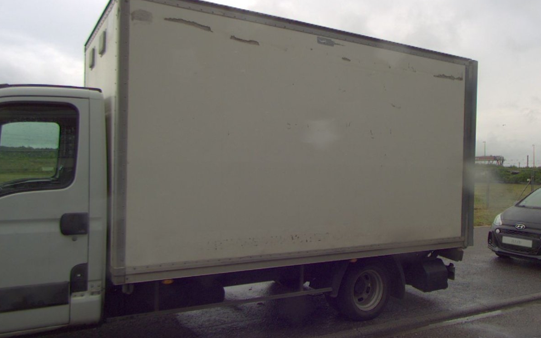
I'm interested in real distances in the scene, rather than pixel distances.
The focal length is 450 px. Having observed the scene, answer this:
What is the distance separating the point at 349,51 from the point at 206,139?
1786mm

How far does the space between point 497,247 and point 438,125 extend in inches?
154

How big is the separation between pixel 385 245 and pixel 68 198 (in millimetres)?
3080

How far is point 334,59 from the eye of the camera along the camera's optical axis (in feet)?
14.5

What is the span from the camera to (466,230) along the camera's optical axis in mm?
5398

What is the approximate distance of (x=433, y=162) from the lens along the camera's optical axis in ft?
17.0

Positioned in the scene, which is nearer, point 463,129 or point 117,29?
point 117,29

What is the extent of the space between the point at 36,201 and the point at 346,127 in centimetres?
281

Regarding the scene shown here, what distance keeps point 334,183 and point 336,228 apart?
1.48ft

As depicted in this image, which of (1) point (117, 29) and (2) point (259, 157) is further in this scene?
(2) point (259, 157)

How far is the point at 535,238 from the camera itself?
7.56 m

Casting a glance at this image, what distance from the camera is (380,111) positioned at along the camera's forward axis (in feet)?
15.6

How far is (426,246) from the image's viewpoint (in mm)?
5137

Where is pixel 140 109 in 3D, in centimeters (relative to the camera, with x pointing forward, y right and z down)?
(356, -102, -45)

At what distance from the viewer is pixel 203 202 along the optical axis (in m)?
3.81

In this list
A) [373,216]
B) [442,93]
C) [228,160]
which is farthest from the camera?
[442,93]

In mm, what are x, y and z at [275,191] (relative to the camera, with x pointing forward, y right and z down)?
(4151, 48, 202)

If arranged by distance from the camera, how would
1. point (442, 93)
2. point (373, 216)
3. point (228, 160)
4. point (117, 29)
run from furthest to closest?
point (442, 93)
point (373, 216)
point (228, 160)
point (117, 29)

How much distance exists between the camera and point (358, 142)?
4601 millimetres

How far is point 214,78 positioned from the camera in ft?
12.6

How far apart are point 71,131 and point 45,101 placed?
11.1 inches

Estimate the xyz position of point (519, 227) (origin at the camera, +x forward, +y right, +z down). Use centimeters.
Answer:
(778, 445, 100)

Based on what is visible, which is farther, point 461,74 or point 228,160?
point 461,74
